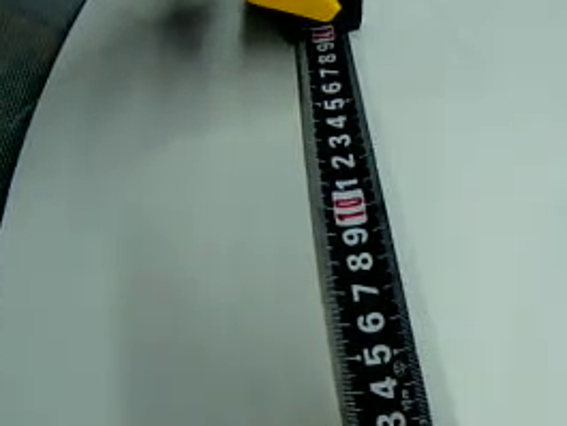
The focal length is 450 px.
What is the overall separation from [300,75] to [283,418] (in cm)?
13.4

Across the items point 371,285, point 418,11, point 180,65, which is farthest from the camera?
point 180,65

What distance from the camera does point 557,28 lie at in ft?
0.581

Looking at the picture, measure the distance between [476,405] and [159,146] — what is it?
0.173 m

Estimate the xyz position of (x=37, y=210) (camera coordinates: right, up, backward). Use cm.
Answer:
(-13.8, 0.7, -22.5)

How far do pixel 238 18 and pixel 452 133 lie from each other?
5.88 inches

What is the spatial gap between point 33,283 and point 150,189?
7.9 cm

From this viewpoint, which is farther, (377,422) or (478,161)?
(478,161)

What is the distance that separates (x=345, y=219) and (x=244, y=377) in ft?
0.200

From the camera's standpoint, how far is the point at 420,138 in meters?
0.165

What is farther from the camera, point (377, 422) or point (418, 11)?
point (418, 11)

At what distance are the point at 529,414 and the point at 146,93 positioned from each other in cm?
23.2

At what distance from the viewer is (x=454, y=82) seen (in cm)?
17.5

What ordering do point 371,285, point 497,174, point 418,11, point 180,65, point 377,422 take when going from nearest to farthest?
1. point 377,422
2. point 371,285
3. point 497,174
4. point 418,11
5. point 180,65

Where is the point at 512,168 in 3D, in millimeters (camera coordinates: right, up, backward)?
(81, 18, -147)

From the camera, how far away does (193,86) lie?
0.224 m

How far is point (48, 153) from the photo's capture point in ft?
0.812

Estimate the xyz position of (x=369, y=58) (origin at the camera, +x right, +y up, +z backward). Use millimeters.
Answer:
(35, 71, -196)

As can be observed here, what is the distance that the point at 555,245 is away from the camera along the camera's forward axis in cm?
12.9

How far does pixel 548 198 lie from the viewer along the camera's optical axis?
0.137 meters

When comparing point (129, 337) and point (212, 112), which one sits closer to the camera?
point (129, 337)

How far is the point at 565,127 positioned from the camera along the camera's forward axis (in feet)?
0.489

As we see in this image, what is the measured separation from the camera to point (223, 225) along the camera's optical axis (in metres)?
0.174
